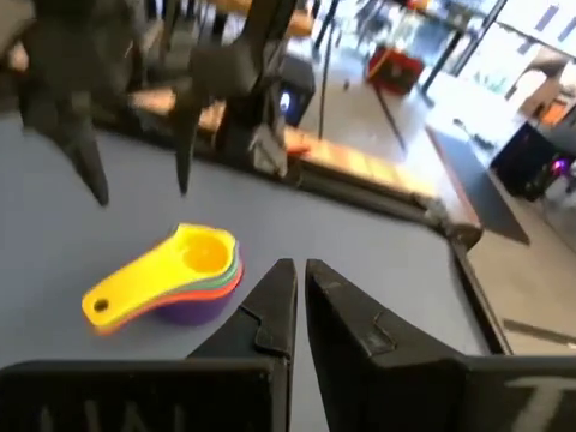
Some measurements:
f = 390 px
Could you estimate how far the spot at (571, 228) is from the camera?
roughly 9.8 feet
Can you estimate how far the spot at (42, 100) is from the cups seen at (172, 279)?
roughly 0.5 feet
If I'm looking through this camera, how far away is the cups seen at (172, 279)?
roughly 1.0 feet
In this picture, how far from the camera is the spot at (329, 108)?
roughly 9.6 feet
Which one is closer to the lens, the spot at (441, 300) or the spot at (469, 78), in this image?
the spot at (441, 300)
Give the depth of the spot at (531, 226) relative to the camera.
roughly 9.0 feet
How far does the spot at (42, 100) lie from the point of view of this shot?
roughly 0.8 feet
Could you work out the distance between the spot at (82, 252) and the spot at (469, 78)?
roughly 15.6 feet
